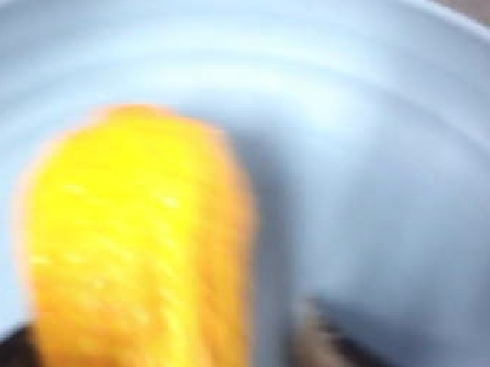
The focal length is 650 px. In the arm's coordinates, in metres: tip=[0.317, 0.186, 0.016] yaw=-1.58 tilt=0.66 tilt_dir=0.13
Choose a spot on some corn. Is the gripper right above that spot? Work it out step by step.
Corn: at (138, 325)
Where the gripper would land: (178, 331)
Offset right in the image ~ -0.003 m
Offset up in the image ~ -0.002 m
Image right, in the arm's axes = (cos(yaw), sin(yaw)) = (cos(-1.58), sin(-1.58)) = (-0.009, -1.000)
Image up, in the arm's axes = (-sin(yaw), cos(yaw)) = (1.000, -0.009)
Move = offset right * image right + offset up * image up = -0.003 * (-0.009, -1.000) + (-0.002) * (1.000, -0.009) = (-0.002, 0.003) m
Goal = tip + move = (0.317, 0.186) + (-0.002, 0.003) = (0.315, 0.189) m
Distance to move = sqrt((-0.002)**2 + 0.003**2) = 0.004 m
Lined up (within 0.02 m)? 0.004 < 0.02, so yes
